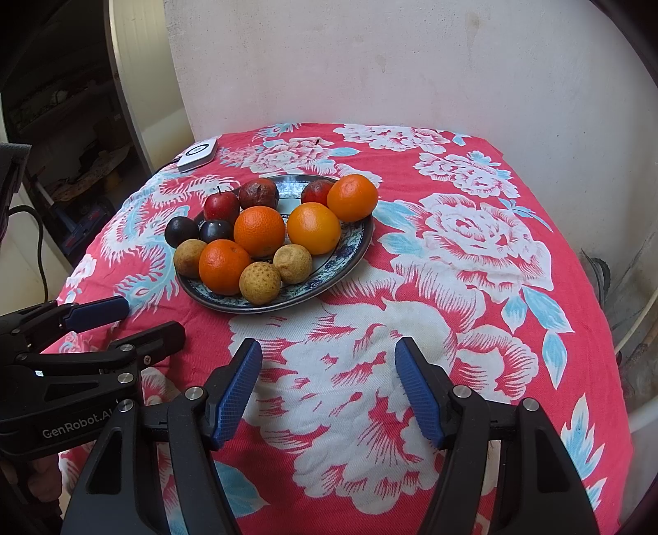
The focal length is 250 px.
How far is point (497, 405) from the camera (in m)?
0.07
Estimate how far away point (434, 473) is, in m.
0.08
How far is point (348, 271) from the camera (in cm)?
14.1
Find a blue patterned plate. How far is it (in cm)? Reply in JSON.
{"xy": [357, 238], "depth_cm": 16.6}
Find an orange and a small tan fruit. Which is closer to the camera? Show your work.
Orange: at (353, 197), depth ≈ 15.4 cm
Small tan fruit: at (259, 279), depth ≈ 12.5 cm
Depths: 12.5 < 15.4
Closer to the camera: small tan fruit
